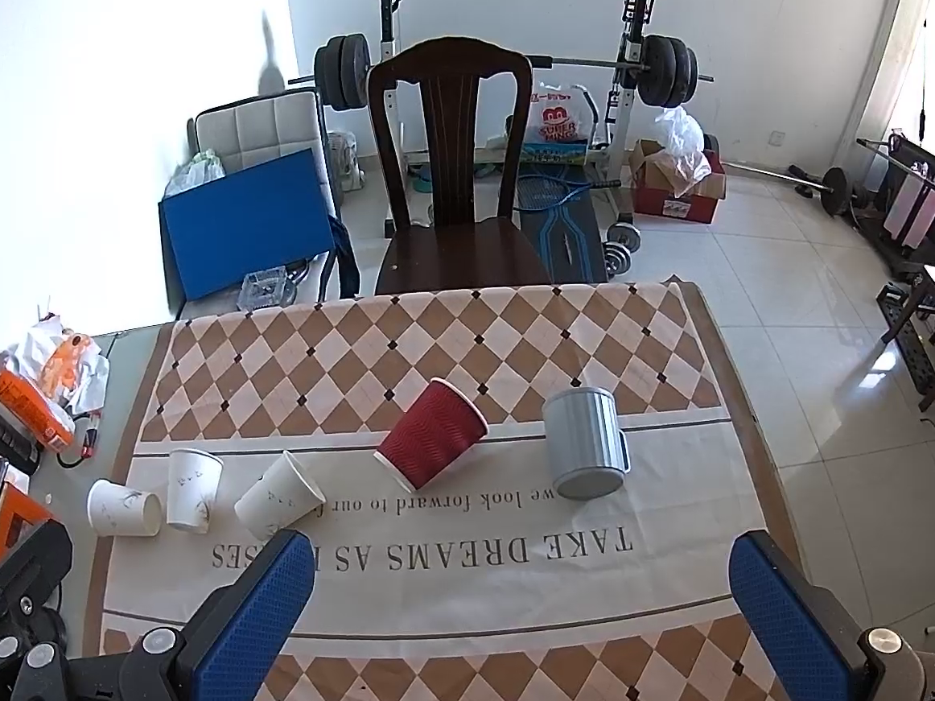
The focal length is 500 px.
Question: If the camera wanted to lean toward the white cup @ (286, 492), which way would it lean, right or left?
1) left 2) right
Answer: 1

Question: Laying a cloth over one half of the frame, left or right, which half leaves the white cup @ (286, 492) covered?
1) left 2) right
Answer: 1

